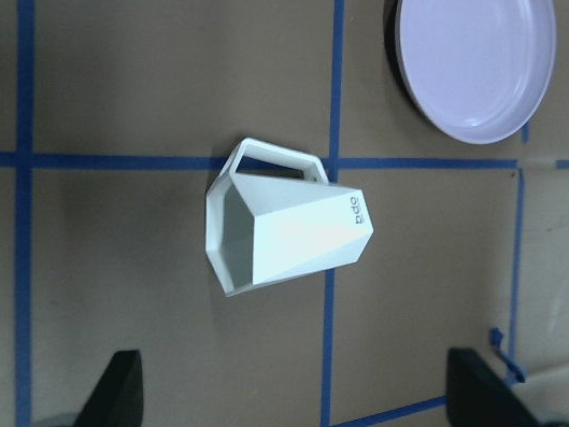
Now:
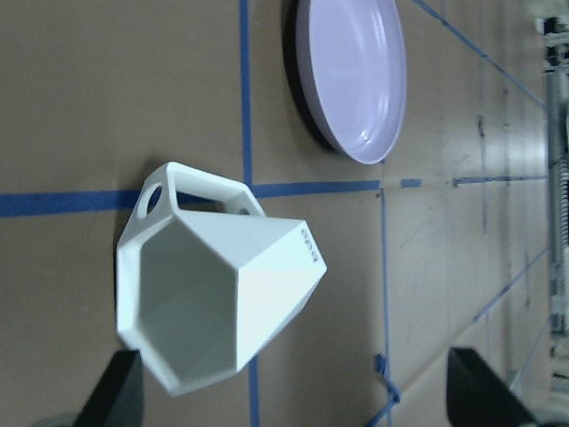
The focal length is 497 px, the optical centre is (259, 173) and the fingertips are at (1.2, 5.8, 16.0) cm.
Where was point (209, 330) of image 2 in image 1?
[244, 256]
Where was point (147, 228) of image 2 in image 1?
[218, 184]
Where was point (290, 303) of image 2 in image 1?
[321, 251]
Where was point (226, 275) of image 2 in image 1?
[250, 220]
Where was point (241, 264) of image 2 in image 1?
[260, 213]
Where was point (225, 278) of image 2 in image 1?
[250, 221]
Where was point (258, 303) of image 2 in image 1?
[276, 243]
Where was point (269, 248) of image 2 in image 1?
[298, 206]
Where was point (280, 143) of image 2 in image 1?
[374, 122]
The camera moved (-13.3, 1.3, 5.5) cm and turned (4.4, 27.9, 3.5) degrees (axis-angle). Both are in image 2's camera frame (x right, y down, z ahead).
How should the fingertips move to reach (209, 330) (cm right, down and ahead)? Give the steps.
In image 1: (244, 256)
Lens distortion: small
With the camera's turn undone = (244, 256) rotated by (-4.4, -27.9, -3.5) degrees = (-19, 321)
Parallax in x = -19 - 209 = -228 px
Pixels from centre = -19 - 259 = -278 px
Depth = (focal length * move right - pixels from centre * move ahead) / parallax = (497 * (-13.3) - (-278) * 5.5) / (-228) = (-6610.1 - (-1529)) / (-228) = -5081.1 / (-228) = 22.3 cm
Right of the camera = (x - centre x) * depth / focal length = (209 - 259) * 22.3 / 497 = -2.2 cm
Down from the camera = (y - centre y) * depth / focal length = (330 - 173) * 22.3 / 497 = 7.0 cm
From the fingertips = (right, down, depth) - fingertips = (-2.2, 7.0, 22.3) - (1.2, 5.8, 16.0) = (-3.4, 1.2, 6.3) cm
Would closing now pinch that exact spot? no
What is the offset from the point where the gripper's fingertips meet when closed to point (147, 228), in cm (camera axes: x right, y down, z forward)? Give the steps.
In image 1: (218, 184)
Lens distortion: small
With the camera's turn undone = (218, 184) rotated by (-4.4, -27.9, -3.5) degrees = (-58, 240)
Parallax in x = -58 - 147 = -205 px
Pixels from centre = -58 - 259 = -317 px
Depth = (focal length * move right - pixels from centre * move ahead) / parallax = (497 * (-13.3) - (-317) * 5.5) / (-205) = (-6610.1 - (-1743.5)) / (-205) = -4866.6 / (-205) = 23.7 cm
Right of the camera = (x - centre x) * depth / focal length = (147 - 259) * 23.7 / 497 = -5.3 cm
Down from the camera = (y - centre y) * depth / focal length = (228 - 173) * 23.7 / 497 = 2.6 cm
From the fingertips = (right, down, depth) - fingertips = (-5.3, 2.6, 23.7) - (1.2, 5.8, 16.0) = (-6.5, -3.2, 7.7) cm
Would closing now pinch that exact spot? no
